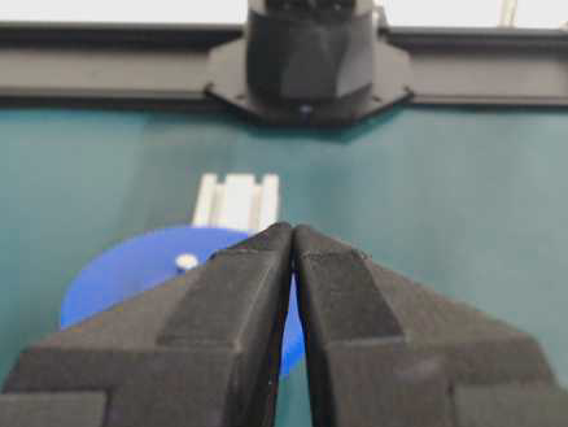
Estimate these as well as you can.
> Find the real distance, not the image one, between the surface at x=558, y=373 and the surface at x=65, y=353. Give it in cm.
~47.5 cm
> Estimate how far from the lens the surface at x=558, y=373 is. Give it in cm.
~52.0 cm
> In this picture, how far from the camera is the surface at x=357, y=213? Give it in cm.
~67.2 cm
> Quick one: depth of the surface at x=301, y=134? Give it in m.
~0.784 m
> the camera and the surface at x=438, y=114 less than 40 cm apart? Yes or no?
No
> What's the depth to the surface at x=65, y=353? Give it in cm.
~9.7 cm
